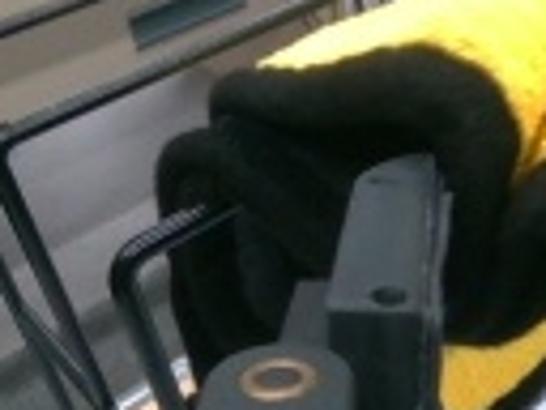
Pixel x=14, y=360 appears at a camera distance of 151.9 centimeters.
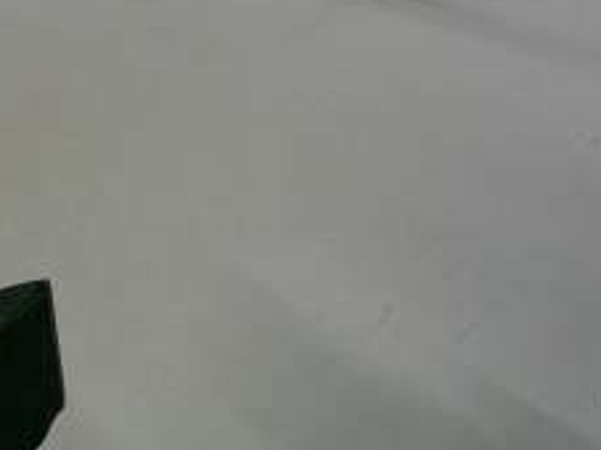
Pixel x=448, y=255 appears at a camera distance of 15.3 centimeters.
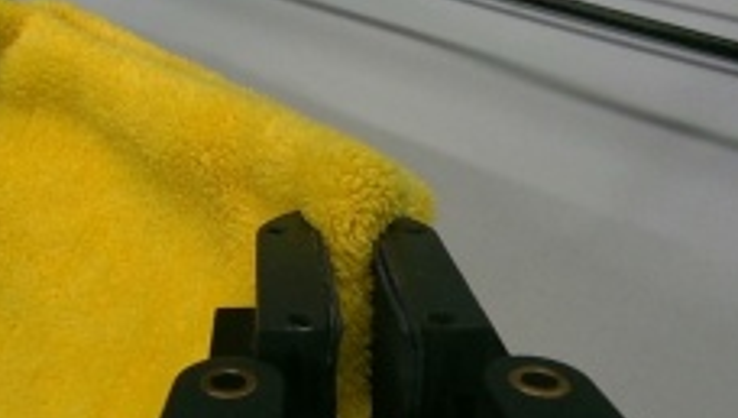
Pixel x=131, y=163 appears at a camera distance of 14.9 centimeters.
